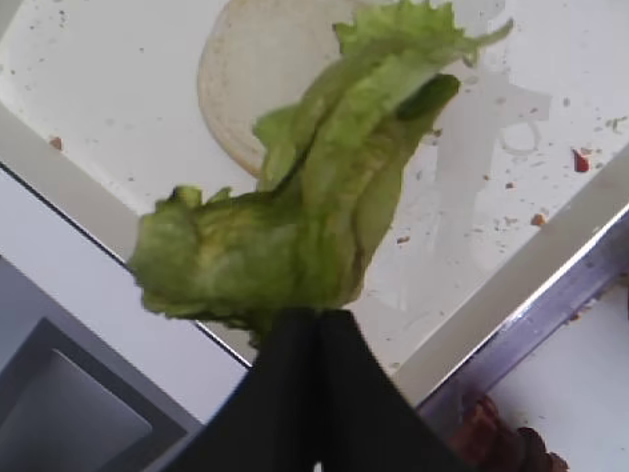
Operator: In this picture, how far from the camera is the spot at (441,126)? (in millimetres) Just the number.
Robot: 264
Operator: In this picture, how far from the camera is the spot at (205,288)? (in millimetres) Just the number.
Robot: 122
Operator: In this picture, how far from the camera is the spot at (577,231)? (in millimetres) Just the number.
Robot: 254
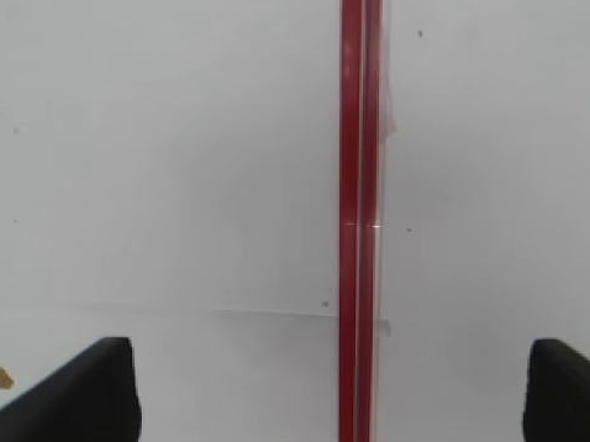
Operator: In this picture, how far from the camera is the spot at (99,79)? (in millimetres) Just the number.
Robot: 168
Operator: In this picture, how far from the camera is the spot at (579,331)? (in millimetres) Just the number.
Robot: 184
Operator: In this picture, how far from the camera is the spot at (579,236)? (in millimetres) Just the number.
Robot: 174
